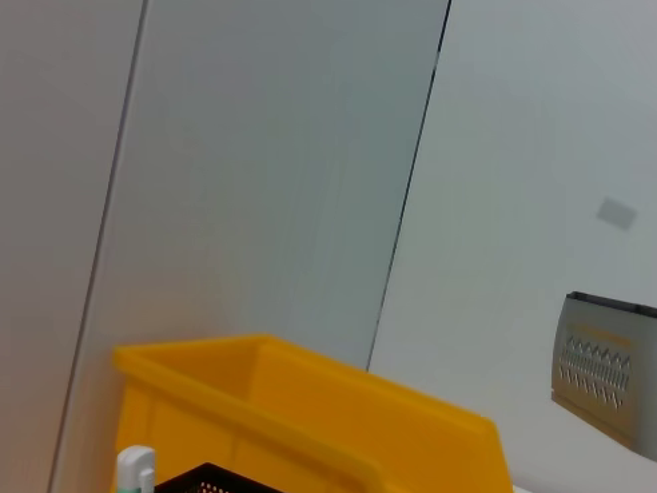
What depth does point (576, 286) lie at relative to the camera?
74.3 cm

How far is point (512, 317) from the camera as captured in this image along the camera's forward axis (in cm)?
76.9

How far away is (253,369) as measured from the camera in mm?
578

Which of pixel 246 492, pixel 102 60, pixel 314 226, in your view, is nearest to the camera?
pixel 246 492

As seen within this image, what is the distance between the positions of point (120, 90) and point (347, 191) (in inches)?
11.43

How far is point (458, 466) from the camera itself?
19.55 inches

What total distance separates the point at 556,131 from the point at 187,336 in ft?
1.312

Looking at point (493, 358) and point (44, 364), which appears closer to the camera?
point (44, 364)

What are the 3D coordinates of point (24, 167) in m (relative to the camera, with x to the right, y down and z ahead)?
(-0.148, -0.039, 0.402)

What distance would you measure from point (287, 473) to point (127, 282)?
15.3 centimetres

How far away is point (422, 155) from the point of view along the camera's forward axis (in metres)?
0.804

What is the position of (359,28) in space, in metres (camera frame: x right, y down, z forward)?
(0.025, -0.175, 0.651)

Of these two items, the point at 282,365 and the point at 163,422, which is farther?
the point at 282,365

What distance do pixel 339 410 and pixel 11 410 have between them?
205 millimetres

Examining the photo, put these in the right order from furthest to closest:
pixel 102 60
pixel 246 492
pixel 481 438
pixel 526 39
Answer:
pixel 526 39 > pixel 481 438 > pixel 102 60 > pixel 246 492

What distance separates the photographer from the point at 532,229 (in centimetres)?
75.9

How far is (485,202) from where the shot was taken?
2.551 feet

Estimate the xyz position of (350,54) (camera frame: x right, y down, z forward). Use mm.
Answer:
(18, -154, 648)

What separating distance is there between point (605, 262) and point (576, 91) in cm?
15.8

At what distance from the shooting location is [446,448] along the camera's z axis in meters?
0.502

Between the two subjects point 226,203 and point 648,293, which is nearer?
point 226,203

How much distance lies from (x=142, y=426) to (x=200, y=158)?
0.548 feet

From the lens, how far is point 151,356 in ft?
1.604
